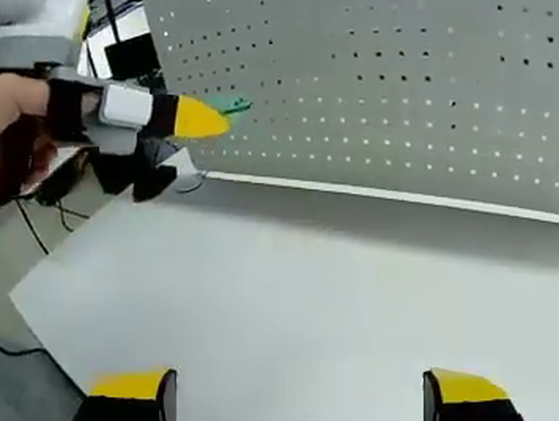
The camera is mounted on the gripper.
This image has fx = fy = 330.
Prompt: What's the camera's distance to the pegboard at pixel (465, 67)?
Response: 26.6 centimetres

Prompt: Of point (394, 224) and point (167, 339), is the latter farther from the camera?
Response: no

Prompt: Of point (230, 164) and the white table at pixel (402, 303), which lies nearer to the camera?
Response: the white table at pixel (402, 303)

